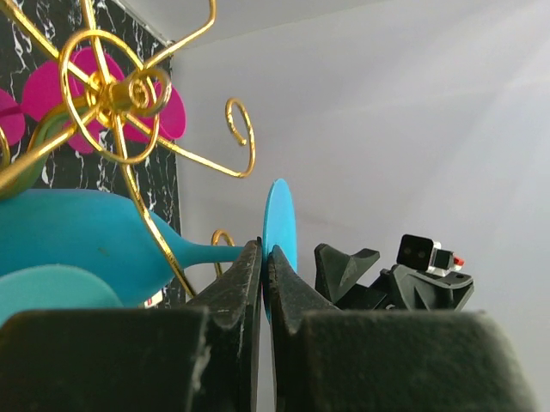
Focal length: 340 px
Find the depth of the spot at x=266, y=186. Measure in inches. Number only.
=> 30.4
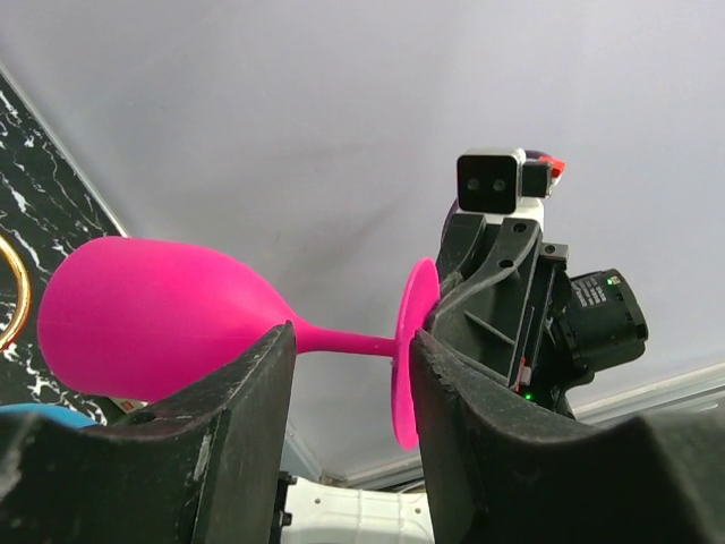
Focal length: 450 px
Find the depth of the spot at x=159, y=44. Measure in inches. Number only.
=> 23.3
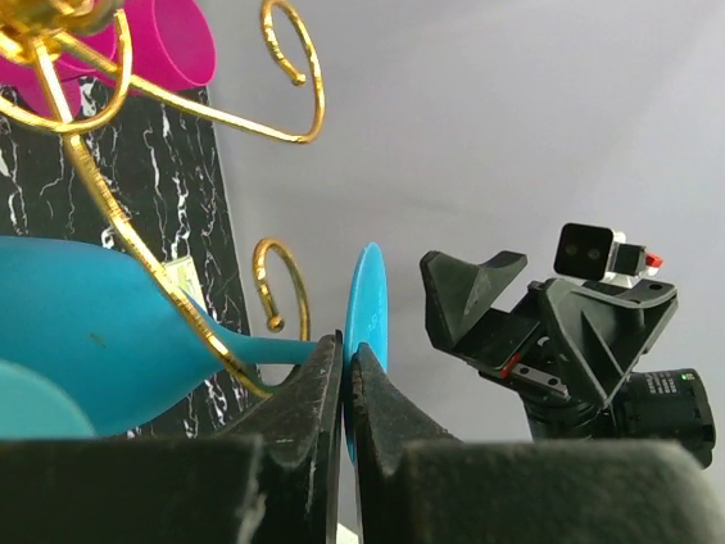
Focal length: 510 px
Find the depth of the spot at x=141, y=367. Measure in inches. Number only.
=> 5.8
